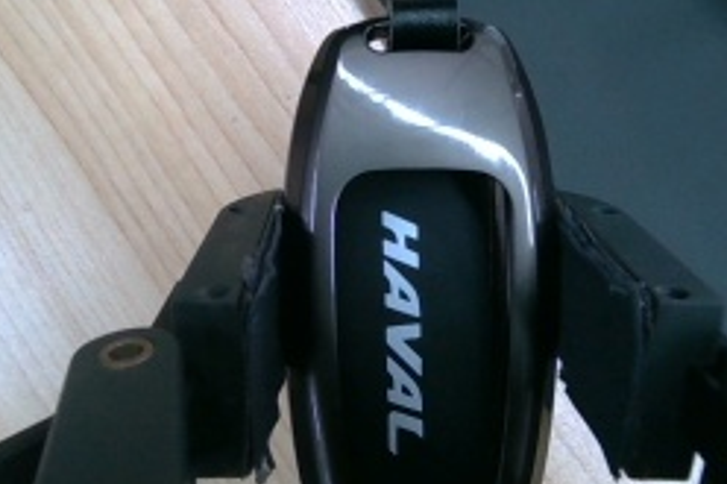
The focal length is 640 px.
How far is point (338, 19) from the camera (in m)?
0.206
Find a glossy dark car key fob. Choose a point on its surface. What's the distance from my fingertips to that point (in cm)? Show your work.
Where the fingertips would meet: at (412, 242), depth: about 11.2 cm
Glossy dark car key fob: at (417, 177), depth: about 8.9 cm
Forward = object depth - fingertip depth = 8.9 - 11.2 = -2.3 cm
Right of the fingertips: about -0.1 cm
Down from the fingertips: about -1.0 cm
Total distance = sqrt(forward^2 + right^2 + down^2) = sqrt((-2.3)^2 + (-0.1)^2 + (-1.0)^2) = 2.5 cm
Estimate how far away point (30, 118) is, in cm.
20.4
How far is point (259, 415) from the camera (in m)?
0.078
